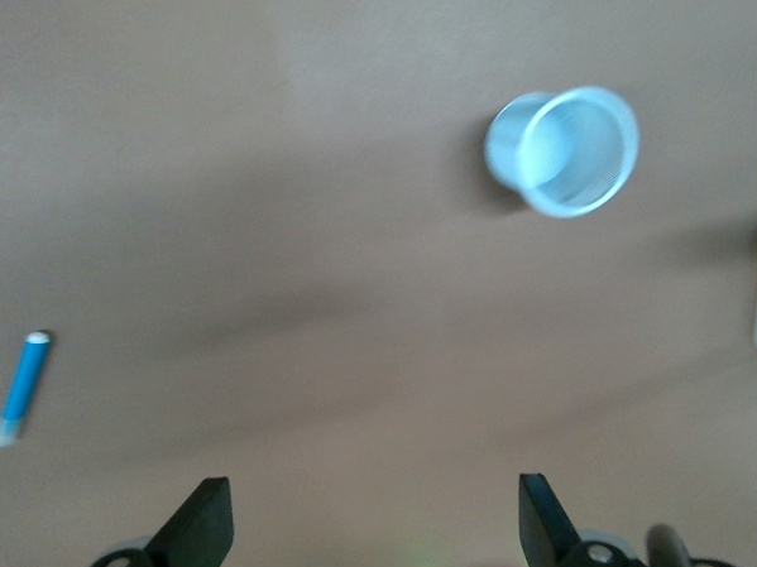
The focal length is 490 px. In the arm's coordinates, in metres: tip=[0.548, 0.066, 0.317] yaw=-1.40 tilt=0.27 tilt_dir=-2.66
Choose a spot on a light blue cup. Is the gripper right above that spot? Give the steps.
Light blue cup: pixel (563, 150)
Where the gripper would land: (362, 244)
Gap right in the image ≈ 0.185 m
Gap up in the image ≈ 0.083 m
Image right, in the arm's axes = (cos(yaw), sin(yaw)) = (cos(-1.40), sin(-1.40)) = (0.170, -0.985)
Image up, in the arm's axes = (-sin(yaw), cos(yaw)) = (0.985, 0.170)
Move = gap right * image right + gap up * image up = 0.185 * (0.170, -0.985) + 0.083 * (0.985, 0.170) = (0.113, -0.168) m
Goal = tip + move = (0.548, 0.066) + (0.113, -0.168) = (0.661, -0.102) m
Length of the move = sqrt(0.113^2 + (-0.168)^2) = 0.202 m
Lined up (within 0.02 m)? 0.202 >= 0.02, so no
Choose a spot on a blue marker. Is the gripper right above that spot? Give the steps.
Blue marker: pixel (38, 341)
Where the gripper would land: (362, 244)
Gap right in the image ≈ -0.305 m
Gap up in the image ≈ -0.077 m
Image right, in the arm's axes = (cos(yaw), sin(yaw)) = (cos(-1.40), sin(-1.40)) = (0.170, -0.985)
Image up, in the arm's axes = (-sin(yaw), cos(yaw)) = (0.985, 0.170)
Move = gap right * image right + gap up * image up = -0.305 * (0.170, -0.985) + (-0.077) * (0.985, 0.170) = (-0.128, 0.287) m
Goal = tip + move = (0.548, 0.066) + (-0.128, 0.287) = (0.420, 0.353) m
Length of the move = sqrt((-0.128)^2 + 0.287^2) = 0.314 m
Lined up (within 0.02 m)? 0.314 >= 0.02, so no
